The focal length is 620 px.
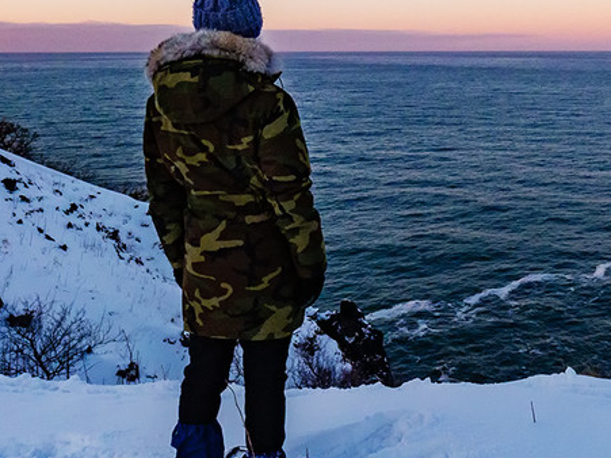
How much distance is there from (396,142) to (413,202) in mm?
23519

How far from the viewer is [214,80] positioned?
114 inches

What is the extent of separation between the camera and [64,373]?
12.3m

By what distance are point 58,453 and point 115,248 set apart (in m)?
17.2

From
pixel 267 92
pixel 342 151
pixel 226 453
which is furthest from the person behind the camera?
pixel 342 151

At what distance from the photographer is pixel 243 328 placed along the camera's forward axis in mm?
3197

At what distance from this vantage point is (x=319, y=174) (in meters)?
49.5

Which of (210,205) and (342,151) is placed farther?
(342,151)

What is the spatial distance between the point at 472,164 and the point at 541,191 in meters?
10.4

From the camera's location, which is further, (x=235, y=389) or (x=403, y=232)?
(x=403, y=232)

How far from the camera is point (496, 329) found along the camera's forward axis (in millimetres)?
25170

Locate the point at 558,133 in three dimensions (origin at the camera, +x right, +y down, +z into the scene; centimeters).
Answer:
(2954, -1118, 6840)

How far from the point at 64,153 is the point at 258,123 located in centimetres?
6199

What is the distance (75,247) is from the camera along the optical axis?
757 inches

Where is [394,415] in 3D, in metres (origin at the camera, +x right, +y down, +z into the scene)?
(0.62, 1.24, 4.24)

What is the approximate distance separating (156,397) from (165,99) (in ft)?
9.43

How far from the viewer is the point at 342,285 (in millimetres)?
30558

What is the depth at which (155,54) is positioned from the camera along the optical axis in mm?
3102

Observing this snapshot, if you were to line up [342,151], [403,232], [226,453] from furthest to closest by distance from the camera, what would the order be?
[342,151] > [403,232] > [226,453]

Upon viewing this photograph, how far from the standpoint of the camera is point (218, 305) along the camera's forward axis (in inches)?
126

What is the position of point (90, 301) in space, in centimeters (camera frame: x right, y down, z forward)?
(-485, 167, 1680)

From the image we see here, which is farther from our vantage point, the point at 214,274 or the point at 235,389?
the point at 235,389

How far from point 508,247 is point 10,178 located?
75.9 ft
